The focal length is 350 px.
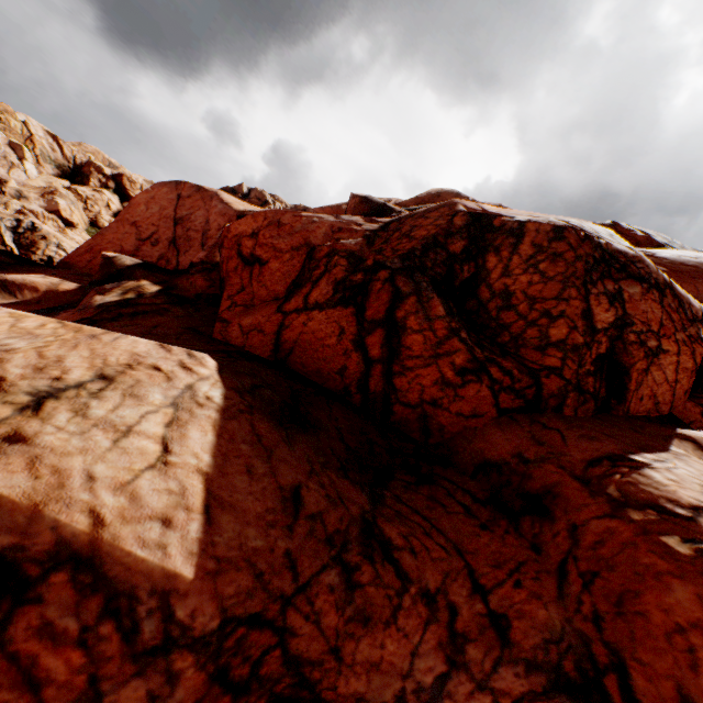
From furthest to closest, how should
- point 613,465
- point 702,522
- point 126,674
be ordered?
point 613,465, point 702,522, point 126,674

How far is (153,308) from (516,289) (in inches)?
543

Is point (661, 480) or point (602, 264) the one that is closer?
point (661, 480)

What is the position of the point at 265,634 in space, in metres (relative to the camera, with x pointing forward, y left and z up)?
(4.93, 1.21, -3.97)

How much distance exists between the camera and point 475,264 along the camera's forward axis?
11.4 metres

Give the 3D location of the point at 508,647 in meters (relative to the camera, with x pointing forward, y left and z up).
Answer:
(6.21, -2.76, -5.23)

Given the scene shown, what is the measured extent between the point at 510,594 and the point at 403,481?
2732mm

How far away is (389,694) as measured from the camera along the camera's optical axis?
536cm

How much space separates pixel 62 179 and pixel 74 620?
67505mm

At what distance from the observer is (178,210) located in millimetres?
29078

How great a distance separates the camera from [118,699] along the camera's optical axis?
3855mm

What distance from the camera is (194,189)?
29984 millimetres

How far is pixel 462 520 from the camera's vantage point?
752 centimetres

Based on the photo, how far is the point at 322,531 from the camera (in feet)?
19.2

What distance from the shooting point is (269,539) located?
520 cm

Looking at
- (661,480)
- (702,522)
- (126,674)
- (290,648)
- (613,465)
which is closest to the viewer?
(126,674)

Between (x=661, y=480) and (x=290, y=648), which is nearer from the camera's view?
(x=290, y=648)

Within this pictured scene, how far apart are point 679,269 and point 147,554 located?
25.6m

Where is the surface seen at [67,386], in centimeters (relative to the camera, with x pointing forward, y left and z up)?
(535, 432, -53)

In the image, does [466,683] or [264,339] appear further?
[264,339]

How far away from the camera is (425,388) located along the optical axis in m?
10.1

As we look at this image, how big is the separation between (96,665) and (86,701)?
31 cm

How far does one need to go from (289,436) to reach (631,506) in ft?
22.4
